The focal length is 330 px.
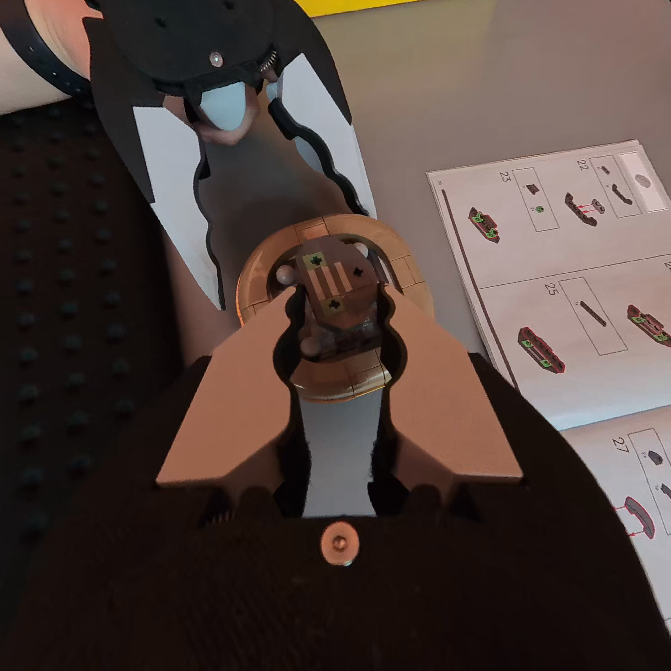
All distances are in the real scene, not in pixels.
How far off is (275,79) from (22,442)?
0.230m

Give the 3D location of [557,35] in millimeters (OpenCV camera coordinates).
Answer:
(202, -274, 273)

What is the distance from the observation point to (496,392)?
8.1 centimetres

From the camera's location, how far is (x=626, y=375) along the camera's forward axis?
0.196 metres

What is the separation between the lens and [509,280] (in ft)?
0.720

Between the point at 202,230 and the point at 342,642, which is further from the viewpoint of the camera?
the point at 202,230

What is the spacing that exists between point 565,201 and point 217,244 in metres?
0.258

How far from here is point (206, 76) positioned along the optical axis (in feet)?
0.477

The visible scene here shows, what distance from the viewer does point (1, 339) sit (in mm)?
190

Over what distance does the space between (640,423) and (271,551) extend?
0.244m

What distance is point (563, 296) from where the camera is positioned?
0.215 meters

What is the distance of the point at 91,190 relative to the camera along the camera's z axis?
8.35 inches

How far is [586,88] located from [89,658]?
0.411m

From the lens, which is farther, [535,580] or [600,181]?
[600,181]

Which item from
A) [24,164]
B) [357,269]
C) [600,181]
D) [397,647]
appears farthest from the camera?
[600,181]

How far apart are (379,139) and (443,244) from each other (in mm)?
100

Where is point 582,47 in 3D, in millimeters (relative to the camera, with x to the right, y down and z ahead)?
(222, -259, 270)

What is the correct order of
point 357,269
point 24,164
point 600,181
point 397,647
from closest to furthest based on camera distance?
point 397,647
point 357,269
point 24,164
point 600,181

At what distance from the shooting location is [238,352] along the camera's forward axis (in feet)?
0.317

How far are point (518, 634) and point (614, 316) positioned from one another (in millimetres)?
236

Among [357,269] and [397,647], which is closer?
[397,647]

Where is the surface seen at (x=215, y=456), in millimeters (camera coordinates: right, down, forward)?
(-24, 24, 70)

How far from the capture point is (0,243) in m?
0.203
